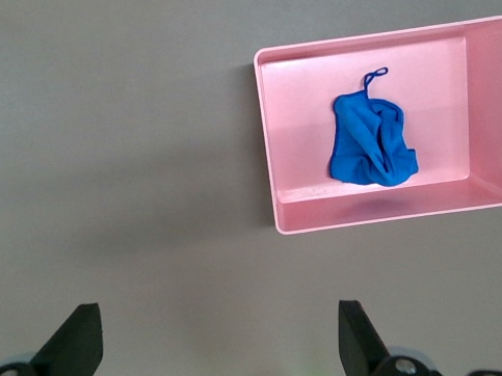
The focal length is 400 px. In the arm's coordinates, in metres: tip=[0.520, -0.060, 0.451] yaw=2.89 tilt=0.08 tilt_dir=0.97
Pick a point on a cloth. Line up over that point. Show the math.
Cloth: pixel (370, 155)
Spot straight below the gripper: (244, 146)
Offset right in the picture ≈ 0.169 m
Offset up in the picture ≈ -0.003 m
Picture right, in the arm's axes = (cos(yaw), sin(yaw)) = (cos(2.89), sin(2.89)) = (-0.969, 0.249)
Picture up, in the arm's axes = (-sin(yaw), cos(yaw)) = (-0.249, -0.969)
Move = offset right × picture right + offset up × picture up = 0.169 × (-0.969, 0.249) + (-0.003) × (-0.249, -0.969) = (-0.163, 0.045) m
Target = tip + move = (0.520, -0.060) + (-0.163, 0.045) = (0.357, -0.015) m
Distance to move = √((-0.163)² + 0.045²) = 0.169 m
Lined up before moving (within 0.02 m)? 0.169 ≥ 0.02, so no
